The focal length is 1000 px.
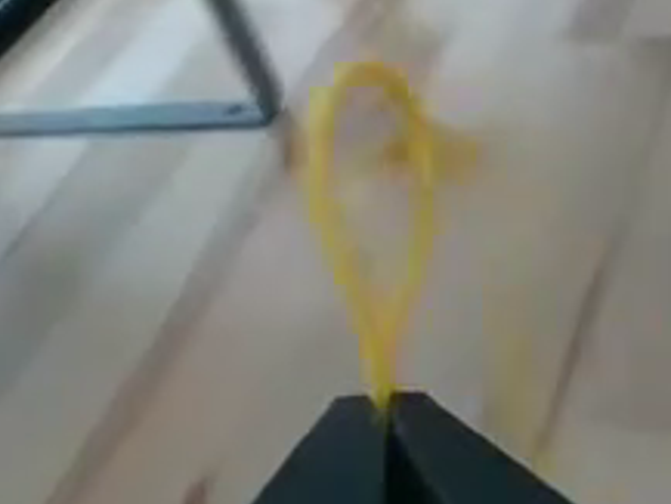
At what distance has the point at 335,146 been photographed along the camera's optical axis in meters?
0.352

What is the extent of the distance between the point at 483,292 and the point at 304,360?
0.053 metres

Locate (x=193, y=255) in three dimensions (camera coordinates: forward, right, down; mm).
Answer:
(334, -48, 1)

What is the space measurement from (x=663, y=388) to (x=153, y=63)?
11.71 inches

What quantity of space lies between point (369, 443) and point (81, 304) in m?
0.260

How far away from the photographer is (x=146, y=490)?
0.264 m

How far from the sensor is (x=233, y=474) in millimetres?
257

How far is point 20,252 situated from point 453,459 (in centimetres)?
31.7

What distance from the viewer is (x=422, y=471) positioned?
0.281ft

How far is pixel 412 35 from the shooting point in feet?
1.276

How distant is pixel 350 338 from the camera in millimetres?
278

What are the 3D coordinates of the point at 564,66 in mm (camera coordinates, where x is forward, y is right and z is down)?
(338, 76, -62)

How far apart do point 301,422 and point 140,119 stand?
19.8 cm

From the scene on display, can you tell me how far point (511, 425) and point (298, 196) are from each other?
0.128m

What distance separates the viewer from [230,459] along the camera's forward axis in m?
0.261

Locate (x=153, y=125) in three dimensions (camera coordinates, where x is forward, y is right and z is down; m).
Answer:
(0.408, -0.075, -0.052)

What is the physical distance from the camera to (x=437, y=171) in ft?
1.048

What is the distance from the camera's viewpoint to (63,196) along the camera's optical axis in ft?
1.295
